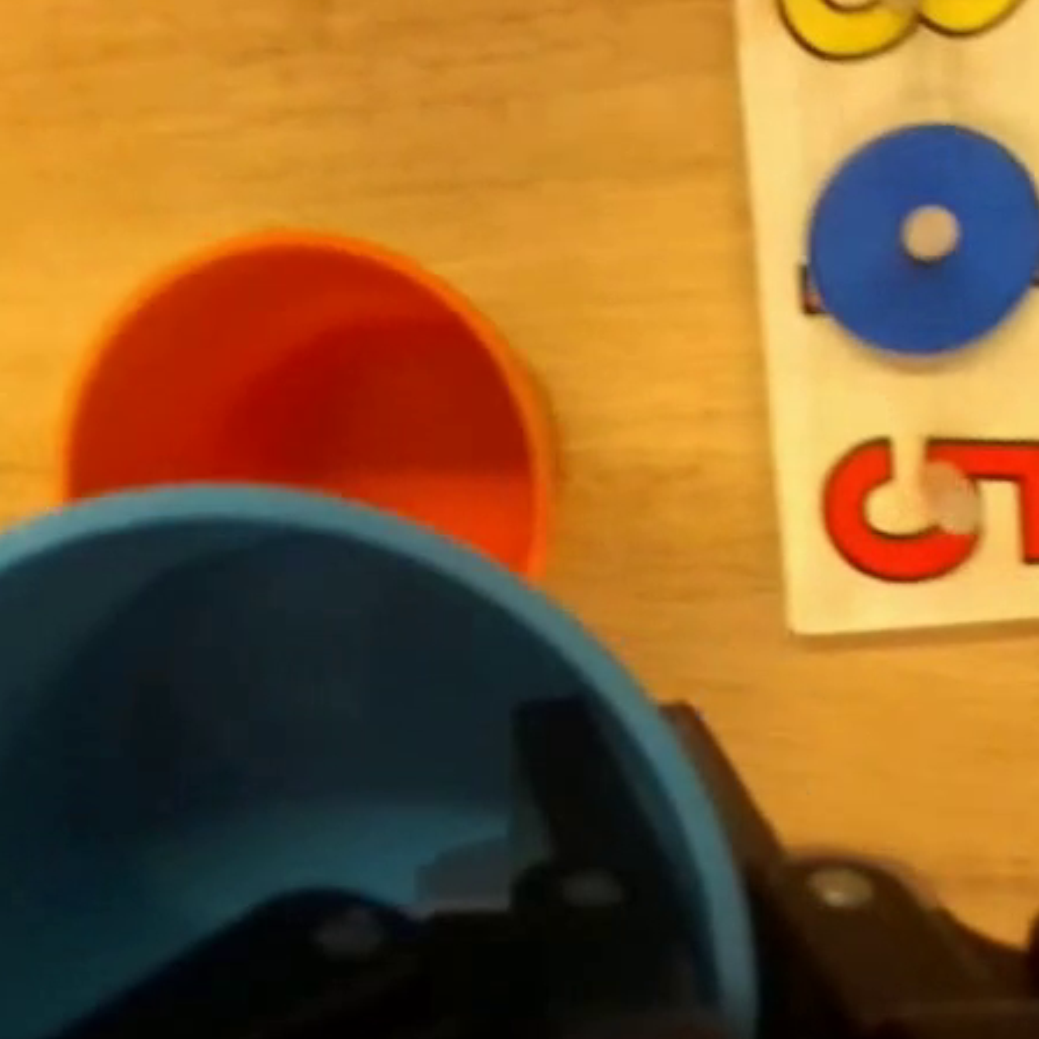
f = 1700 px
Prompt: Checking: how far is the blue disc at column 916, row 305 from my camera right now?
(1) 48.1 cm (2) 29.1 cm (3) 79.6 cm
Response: (2) 29.1 cm

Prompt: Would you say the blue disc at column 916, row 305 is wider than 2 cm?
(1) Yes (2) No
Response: (1) Yes

